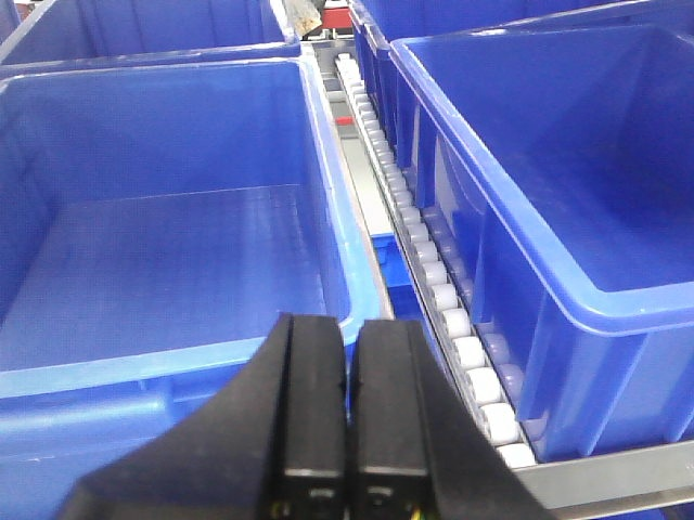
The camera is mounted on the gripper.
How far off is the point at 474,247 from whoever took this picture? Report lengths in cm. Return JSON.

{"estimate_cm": 45.9}

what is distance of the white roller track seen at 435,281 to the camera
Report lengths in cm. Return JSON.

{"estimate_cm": 54.9}

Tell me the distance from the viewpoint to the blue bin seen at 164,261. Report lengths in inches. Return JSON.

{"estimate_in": 22.2}

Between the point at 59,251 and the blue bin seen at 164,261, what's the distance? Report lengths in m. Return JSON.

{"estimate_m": 0.115}

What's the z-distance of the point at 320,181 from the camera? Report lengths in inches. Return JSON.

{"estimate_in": 16.5}

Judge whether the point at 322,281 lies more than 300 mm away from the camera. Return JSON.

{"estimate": true}

